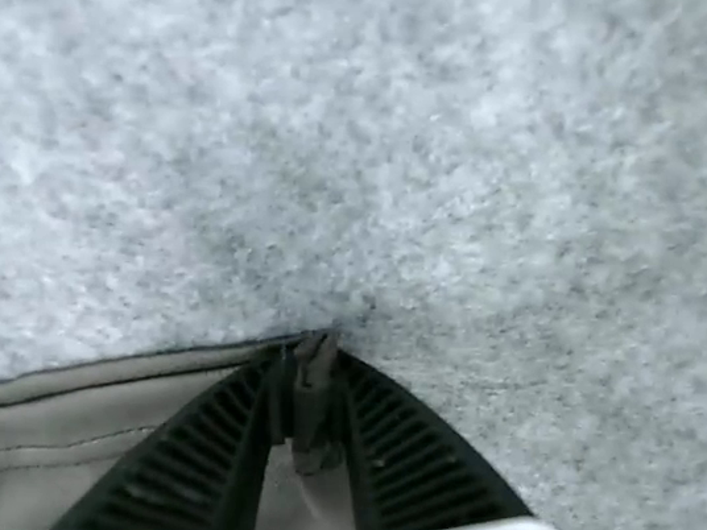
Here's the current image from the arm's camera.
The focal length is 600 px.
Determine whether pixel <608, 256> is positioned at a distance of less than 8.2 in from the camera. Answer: Yes
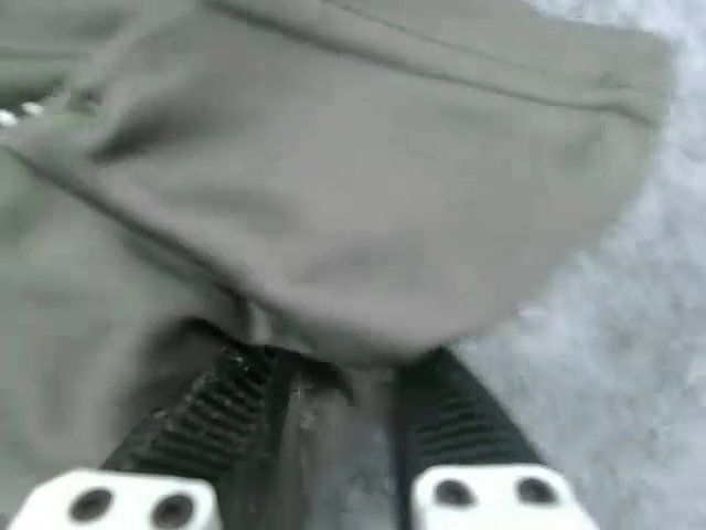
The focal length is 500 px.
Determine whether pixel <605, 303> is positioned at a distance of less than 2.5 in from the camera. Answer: No
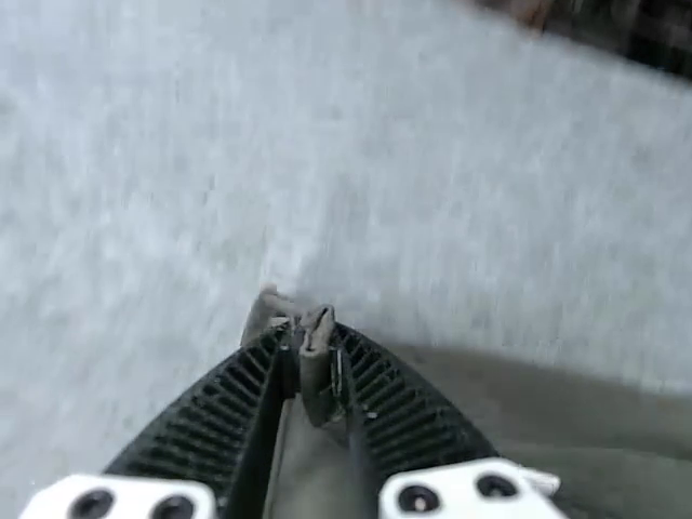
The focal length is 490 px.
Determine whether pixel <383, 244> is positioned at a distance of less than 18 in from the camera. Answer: Yes
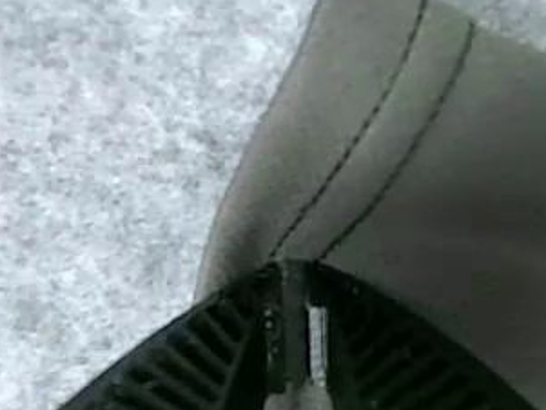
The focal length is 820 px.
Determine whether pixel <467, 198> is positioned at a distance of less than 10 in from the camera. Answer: Yes
